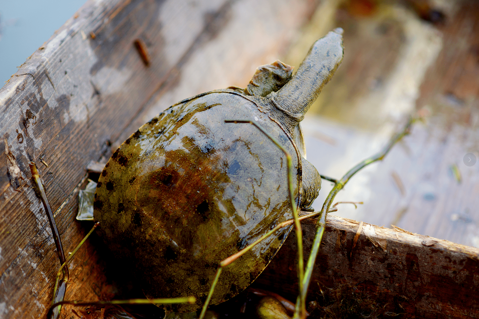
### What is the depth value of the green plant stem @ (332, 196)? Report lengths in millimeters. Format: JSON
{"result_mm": 288}

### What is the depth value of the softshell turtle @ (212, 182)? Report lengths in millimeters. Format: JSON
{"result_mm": 262}

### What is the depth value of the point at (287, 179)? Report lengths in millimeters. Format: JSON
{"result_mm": 276}

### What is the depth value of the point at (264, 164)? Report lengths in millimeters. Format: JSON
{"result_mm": 271}

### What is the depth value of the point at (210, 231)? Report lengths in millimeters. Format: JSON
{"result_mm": 257}

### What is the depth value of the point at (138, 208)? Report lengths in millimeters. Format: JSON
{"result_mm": 267}

